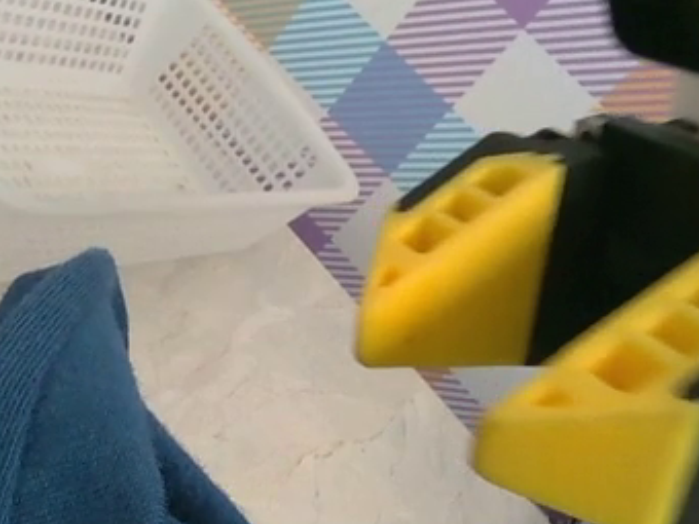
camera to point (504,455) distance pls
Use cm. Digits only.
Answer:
15.0
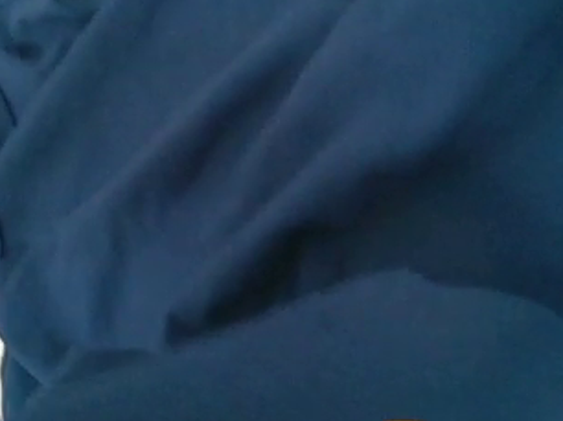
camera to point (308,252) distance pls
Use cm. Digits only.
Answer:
28.6
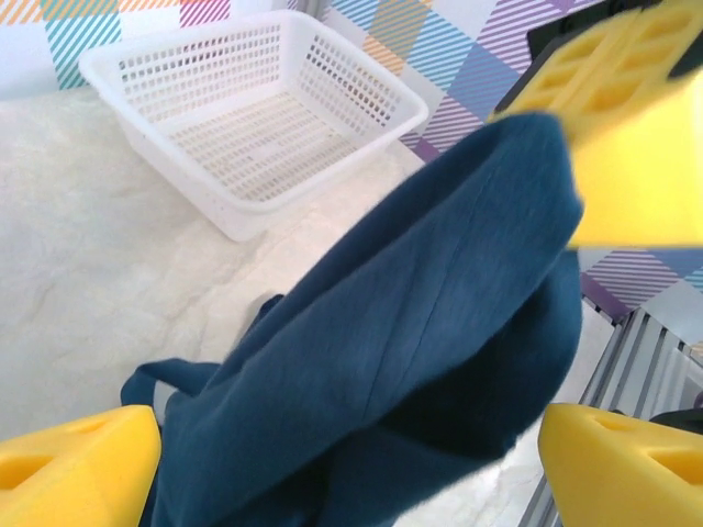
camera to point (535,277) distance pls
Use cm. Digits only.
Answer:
8.4
